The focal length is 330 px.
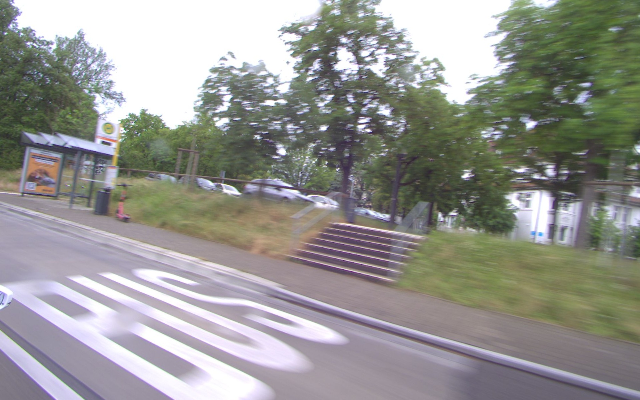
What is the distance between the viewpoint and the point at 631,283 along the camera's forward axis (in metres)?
6.73

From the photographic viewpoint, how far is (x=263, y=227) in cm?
1006

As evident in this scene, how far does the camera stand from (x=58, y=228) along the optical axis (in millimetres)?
8958

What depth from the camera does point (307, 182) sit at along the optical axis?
4092cm

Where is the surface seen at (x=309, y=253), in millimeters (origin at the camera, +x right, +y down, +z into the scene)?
(-303, 1082, 8233)

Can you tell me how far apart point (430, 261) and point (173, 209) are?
9084 mm

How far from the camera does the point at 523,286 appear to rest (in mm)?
6639

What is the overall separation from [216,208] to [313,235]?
448cm

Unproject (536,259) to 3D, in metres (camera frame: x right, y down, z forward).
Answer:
(4.89, 1.11, 7.50)

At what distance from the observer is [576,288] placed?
659 centimetres

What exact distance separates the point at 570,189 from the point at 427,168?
7155 mm

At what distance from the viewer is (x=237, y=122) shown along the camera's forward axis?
1031 cm

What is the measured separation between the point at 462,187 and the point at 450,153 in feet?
28.0

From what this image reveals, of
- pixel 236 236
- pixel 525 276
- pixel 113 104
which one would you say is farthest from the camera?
pixel 113 104

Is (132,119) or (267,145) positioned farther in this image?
(132,119)

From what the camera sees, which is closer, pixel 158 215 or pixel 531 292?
pixel 531 292

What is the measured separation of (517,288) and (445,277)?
137cm

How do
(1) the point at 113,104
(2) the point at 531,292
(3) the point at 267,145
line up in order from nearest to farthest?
1. (2) the point at 531,292
2. (3) the point at 267,145
3. (1) the point at 113,104

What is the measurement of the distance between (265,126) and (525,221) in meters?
38.7

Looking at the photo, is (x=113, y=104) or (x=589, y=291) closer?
(x=589, y=291)

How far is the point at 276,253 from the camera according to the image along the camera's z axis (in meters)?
8.31

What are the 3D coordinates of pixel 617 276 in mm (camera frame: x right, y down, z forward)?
(6510, 1425, 7241)

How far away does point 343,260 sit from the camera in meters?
7.73
